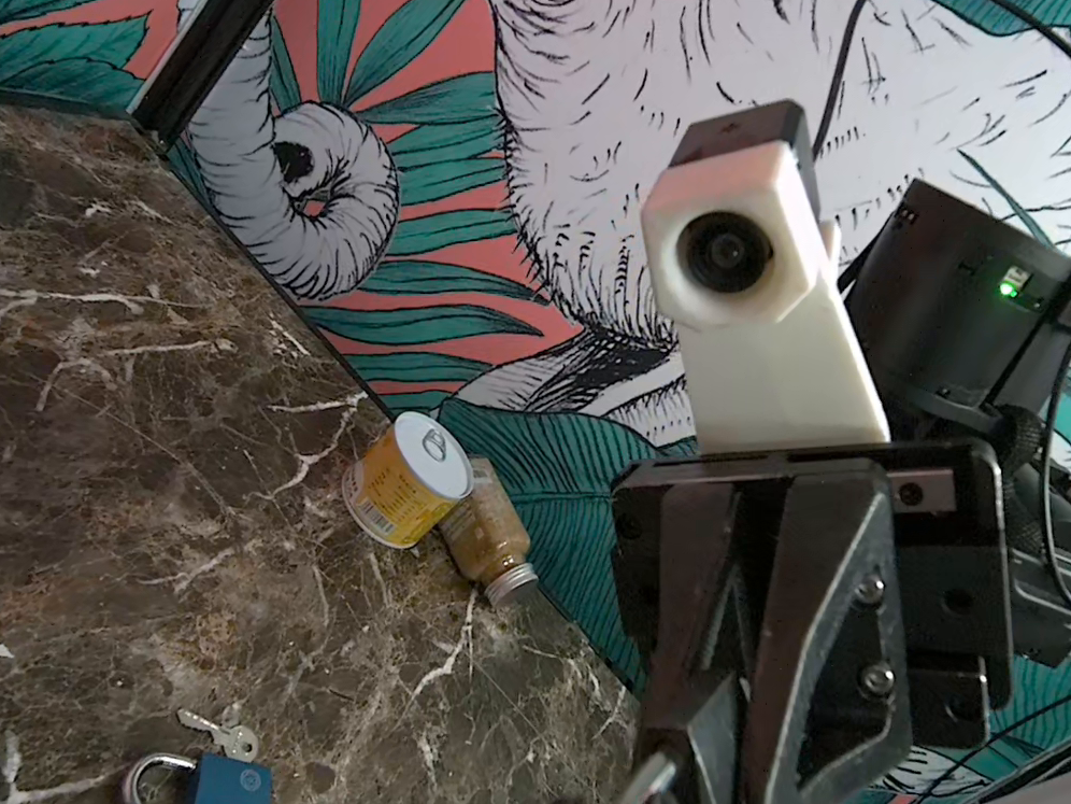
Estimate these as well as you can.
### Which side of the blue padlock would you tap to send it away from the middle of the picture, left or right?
right

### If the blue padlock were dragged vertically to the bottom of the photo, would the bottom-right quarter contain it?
no

